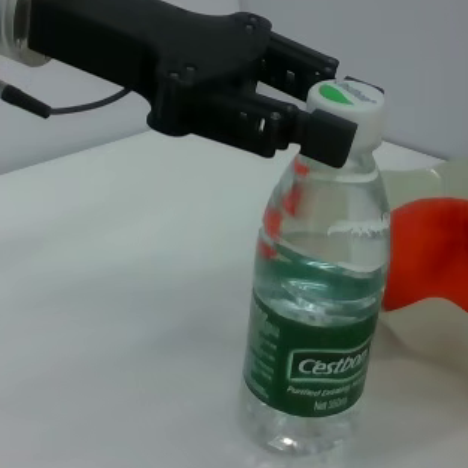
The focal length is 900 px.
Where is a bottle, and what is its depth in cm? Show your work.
Pixel: (323, 234)
Edge pixels: (255, 259), (386, 276)
Apparent size = √((386 - 255)² + (276 - 259)²) = 132 px
True size ≈ 5.8 cm
Depth = focal length × true size / apparent size = 900 × 5.8 / 132 = 39.5 cm
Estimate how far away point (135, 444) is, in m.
0.479
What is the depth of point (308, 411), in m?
0.425
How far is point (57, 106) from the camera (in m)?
0.948
